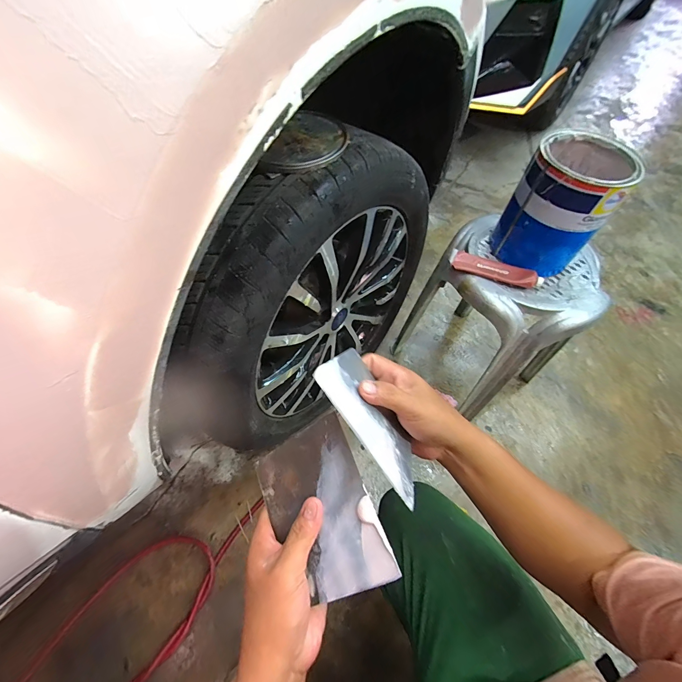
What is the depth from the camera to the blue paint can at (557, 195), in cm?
62.1
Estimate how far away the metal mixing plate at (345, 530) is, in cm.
30.0
